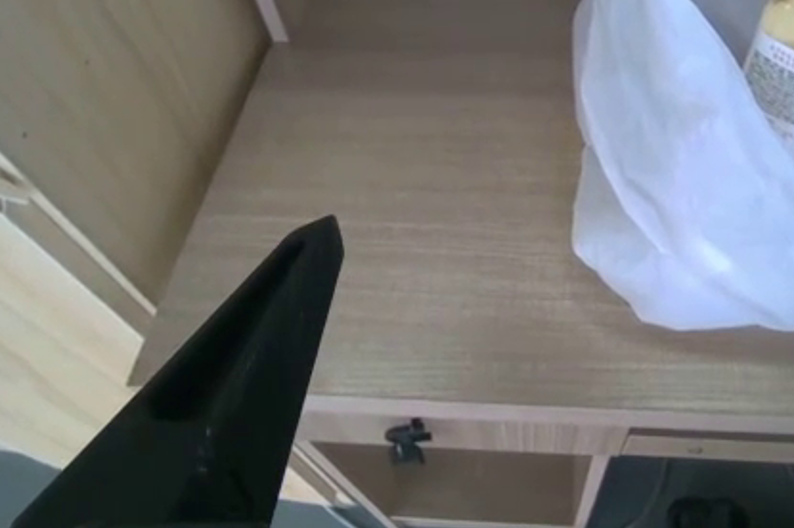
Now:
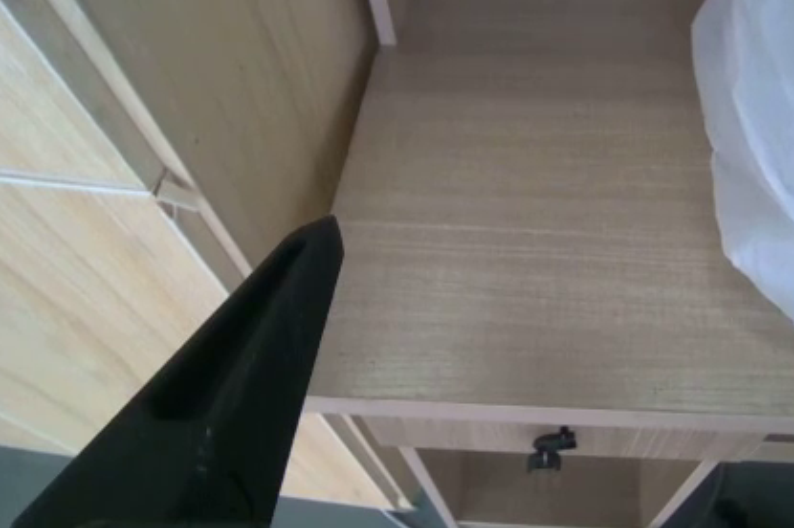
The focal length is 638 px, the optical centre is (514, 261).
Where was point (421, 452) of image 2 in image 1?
[318, 446]
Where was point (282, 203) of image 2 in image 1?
[149, 198]
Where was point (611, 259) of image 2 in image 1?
[469, 252]
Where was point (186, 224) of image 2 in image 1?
[21, 217]
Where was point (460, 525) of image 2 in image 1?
[394, 520]
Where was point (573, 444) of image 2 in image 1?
[427, 436]
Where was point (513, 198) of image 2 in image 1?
[381, 192]
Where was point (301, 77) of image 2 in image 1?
[169, 73]
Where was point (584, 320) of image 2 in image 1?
[433, 312]
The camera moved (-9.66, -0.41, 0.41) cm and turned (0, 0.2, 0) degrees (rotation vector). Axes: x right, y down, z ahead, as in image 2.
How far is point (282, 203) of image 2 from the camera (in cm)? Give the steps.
In image 1: (149, 198)
Lens distortion: small
Without the rotation = (149, 198) rotated by (0, -0.2, 0) degrees = (146, 198)
Disparity in x = 146 - 282 = -136 px
Pixels from centre = 146 - 514 = -368 px
Depth = (focal length * move right - pixels from centre * move ahead) / disparity = (638 * (-9.66) - (-368) * 0.41) / (-136) = (-6163.08 - (-150.88)) / (-136) = -6012.2 / (-136) = 44.2 cm
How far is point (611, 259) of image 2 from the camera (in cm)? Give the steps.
In image 1: (469, 252)
Lens distortion: small
Without the rotation = (469, 252) rotated by (0, -0.2, 0) degrees = (467, 252)
Disparity in x = 467 - 611 = -144 px
Pixels from centre = 467 - 514 = -47 px
Depth = (focal length * move right - pixels from centre * move ahead) / disparity = (638 * (-9.66) - (-47) * 0.41) / (-144) = (-6163.08 - (-19.27)) / (-144) = -6143.81 / (-144) = 42.7 cm
